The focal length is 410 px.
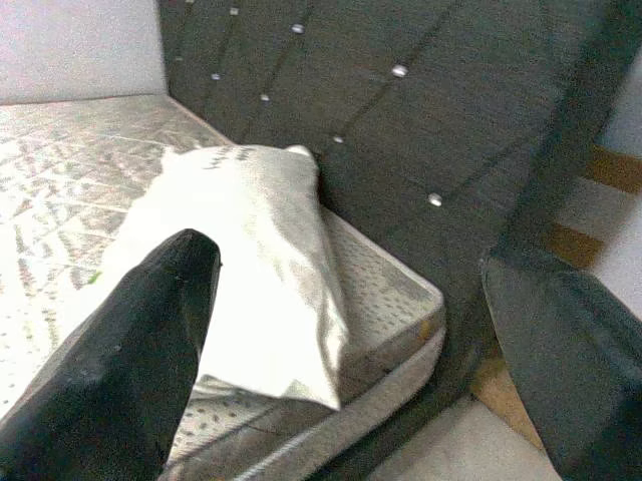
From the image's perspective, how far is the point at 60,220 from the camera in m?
0.801

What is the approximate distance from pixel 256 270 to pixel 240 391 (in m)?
0.140

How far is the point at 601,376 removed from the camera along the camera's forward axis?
0.063 meters

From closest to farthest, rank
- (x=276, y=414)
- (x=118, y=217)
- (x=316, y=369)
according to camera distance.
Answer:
(x=316, y=369), (x=276, y=414), (x=118, y=217)

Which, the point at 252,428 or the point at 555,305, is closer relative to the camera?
the point at 555,305

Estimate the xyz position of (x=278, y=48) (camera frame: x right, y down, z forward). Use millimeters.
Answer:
(-94, -416, 905)

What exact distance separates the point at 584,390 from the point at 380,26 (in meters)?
0.721

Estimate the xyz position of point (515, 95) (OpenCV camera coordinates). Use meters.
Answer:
(0.260, -0.188, 0.545)

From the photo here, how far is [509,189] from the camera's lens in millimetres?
587

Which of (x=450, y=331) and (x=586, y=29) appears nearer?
(x=586, y=29)

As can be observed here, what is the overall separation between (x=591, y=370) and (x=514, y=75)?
0.569m

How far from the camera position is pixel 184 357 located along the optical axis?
7.9 centimetres

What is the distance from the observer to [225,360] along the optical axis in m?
0.439

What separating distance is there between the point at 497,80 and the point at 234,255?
0.424m

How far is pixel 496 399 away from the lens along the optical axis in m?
0.964

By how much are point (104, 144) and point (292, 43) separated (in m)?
0.602

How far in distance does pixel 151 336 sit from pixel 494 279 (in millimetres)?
76

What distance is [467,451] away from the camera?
891mm

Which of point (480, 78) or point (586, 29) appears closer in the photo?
point (586, 29)

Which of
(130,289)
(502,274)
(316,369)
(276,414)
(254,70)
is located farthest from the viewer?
(254,70)

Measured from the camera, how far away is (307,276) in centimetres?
49.8

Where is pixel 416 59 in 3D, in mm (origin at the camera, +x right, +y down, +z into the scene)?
(151, -278, 644)

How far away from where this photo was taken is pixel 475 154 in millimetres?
611
